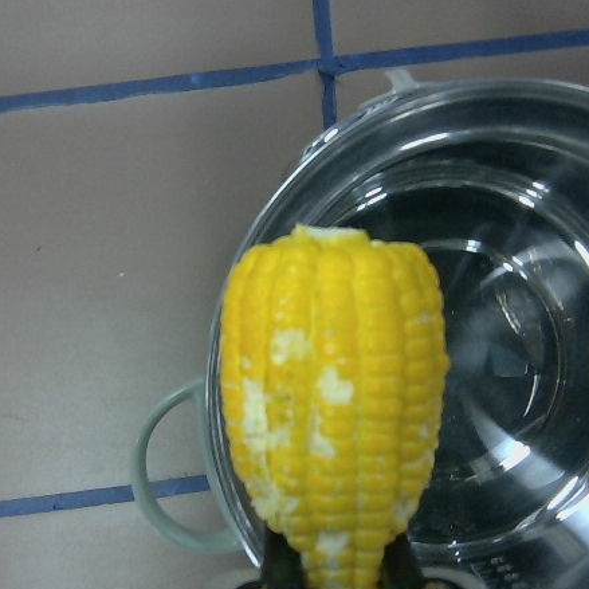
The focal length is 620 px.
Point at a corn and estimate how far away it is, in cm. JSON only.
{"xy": [336, 360], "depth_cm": 11.4}
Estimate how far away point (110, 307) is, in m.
0.377
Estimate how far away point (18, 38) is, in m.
0.369
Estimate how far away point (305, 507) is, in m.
0.119
